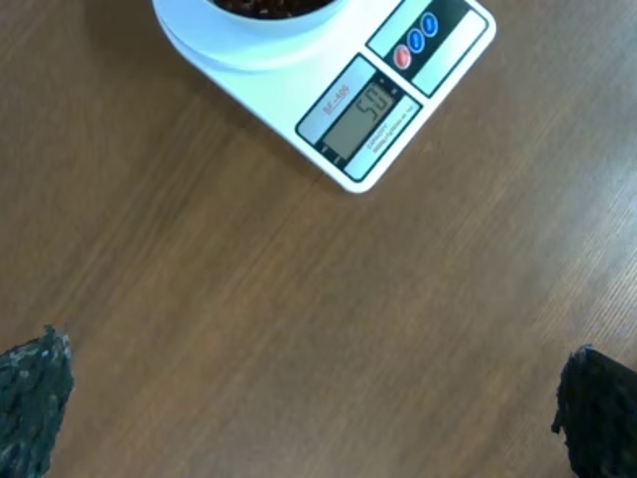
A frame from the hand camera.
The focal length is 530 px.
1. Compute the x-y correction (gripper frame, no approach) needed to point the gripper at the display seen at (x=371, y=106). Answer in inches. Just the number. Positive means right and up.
[1.2, -1.2]
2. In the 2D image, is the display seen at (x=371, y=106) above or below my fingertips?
Above.
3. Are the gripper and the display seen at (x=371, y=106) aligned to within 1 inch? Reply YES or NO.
NO.
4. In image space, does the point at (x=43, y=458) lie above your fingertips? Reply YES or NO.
NO.
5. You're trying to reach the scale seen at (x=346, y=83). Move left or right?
right
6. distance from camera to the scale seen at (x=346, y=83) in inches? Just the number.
13.5
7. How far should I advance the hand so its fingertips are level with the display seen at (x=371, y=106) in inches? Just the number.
10.3
